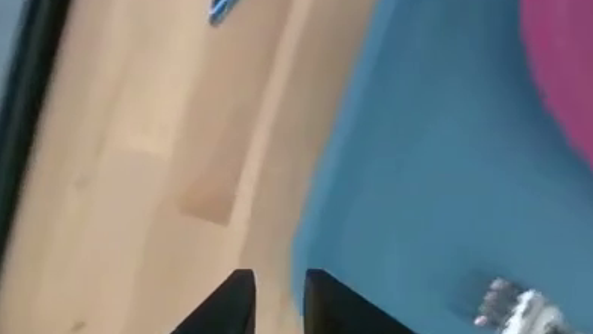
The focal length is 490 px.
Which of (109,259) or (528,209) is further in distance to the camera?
(109,259)

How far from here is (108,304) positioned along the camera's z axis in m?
0.30

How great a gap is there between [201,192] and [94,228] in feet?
0.26

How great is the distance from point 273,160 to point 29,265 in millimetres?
183

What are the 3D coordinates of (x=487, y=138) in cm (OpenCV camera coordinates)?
(10.1, -1.5, 28.0)

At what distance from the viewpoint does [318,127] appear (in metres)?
0.30

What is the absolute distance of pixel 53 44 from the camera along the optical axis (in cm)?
31.9

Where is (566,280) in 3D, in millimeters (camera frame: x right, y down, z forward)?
(137, 59, 266)

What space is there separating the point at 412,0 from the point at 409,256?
140 millimetres

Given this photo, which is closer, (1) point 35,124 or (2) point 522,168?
(2) point 522,168

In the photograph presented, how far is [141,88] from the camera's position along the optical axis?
313mm

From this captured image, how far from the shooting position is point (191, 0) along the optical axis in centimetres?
31.4

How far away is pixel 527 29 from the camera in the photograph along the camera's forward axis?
9.87 inches

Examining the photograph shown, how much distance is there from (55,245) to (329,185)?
0.618 feet

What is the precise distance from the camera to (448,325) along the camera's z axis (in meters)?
0.27

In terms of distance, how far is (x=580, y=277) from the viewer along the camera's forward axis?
0.27 meters

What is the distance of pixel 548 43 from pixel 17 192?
327mm

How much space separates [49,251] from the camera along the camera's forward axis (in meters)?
0.31

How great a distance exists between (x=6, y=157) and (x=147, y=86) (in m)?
0.11

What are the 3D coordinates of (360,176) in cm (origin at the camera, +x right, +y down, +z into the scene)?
(3.5, 0.6, 28.7)

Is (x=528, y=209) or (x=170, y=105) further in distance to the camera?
(x=170, y=105)
